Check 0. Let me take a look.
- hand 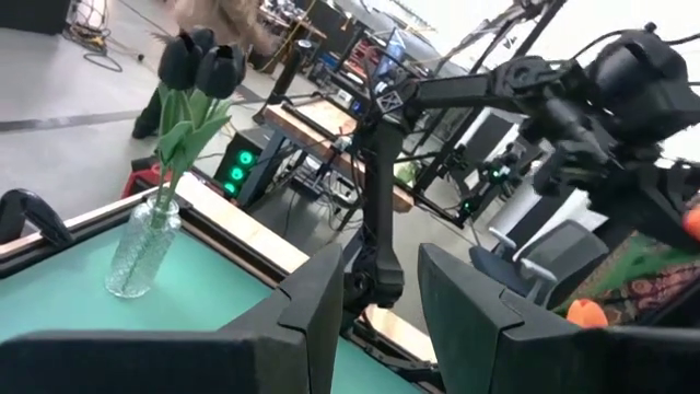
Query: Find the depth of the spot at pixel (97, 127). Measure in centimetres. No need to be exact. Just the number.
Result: 224
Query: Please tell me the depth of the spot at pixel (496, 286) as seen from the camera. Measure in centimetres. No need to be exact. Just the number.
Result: 8
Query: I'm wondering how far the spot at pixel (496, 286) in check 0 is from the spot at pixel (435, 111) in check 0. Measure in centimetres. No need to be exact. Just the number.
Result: 51
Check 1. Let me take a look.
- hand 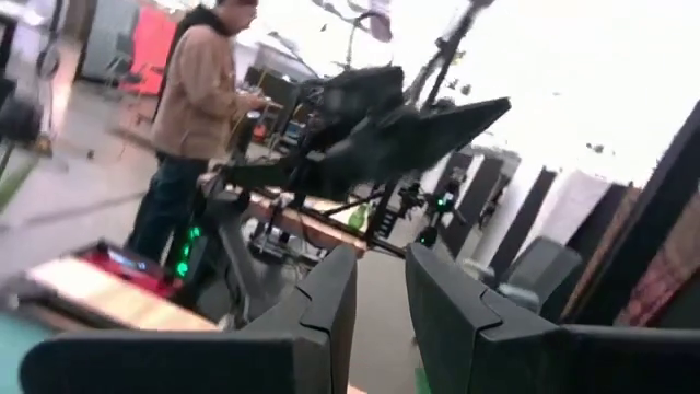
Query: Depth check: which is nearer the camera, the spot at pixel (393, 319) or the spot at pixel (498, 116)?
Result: spot at pixel (498, 116)
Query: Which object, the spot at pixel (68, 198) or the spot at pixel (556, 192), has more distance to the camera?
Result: spot at pixel (556, 192)
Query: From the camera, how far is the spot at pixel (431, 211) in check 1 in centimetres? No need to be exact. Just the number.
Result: 155
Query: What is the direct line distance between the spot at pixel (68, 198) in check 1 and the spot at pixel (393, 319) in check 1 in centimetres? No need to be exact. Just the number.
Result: 265
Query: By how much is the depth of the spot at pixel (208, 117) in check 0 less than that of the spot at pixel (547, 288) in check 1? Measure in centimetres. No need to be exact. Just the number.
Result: 192
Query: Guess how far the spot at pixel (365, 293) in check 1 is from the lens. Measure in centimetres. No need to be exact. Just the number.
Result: 308
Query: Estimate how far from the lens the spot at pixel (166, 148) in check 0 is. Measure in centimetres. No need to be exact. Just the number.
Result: 35
